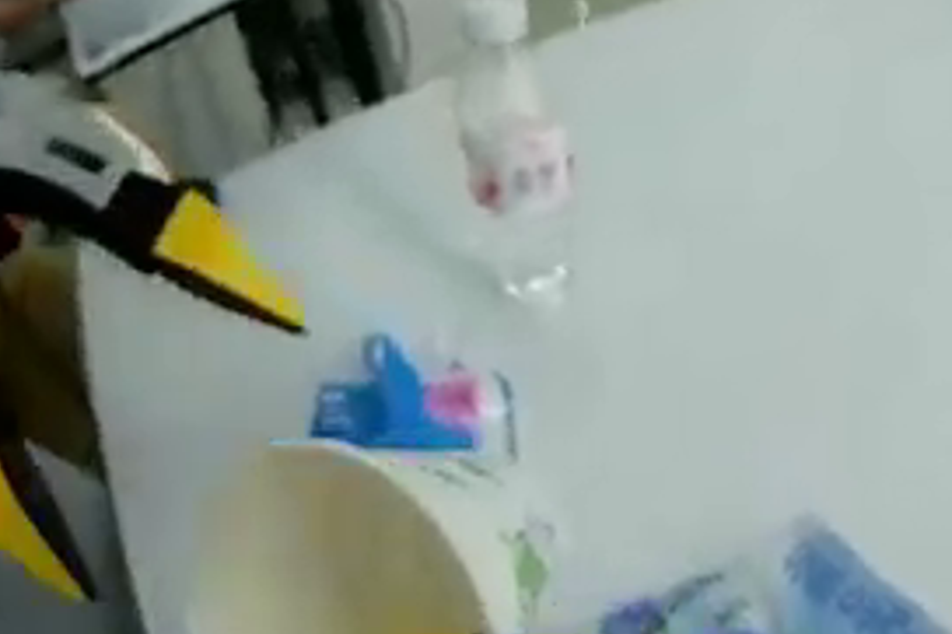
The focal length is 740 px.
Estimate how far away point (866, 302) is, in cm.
39.2
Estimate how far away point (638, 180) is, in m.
0.514
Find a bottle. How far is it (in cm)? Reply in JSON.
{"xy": [516, 148], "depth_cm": 37.2}
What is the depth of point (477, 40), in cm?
34.7
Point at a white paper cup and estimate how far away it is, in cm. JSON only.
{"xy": [344, 551], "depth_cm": 13.7}
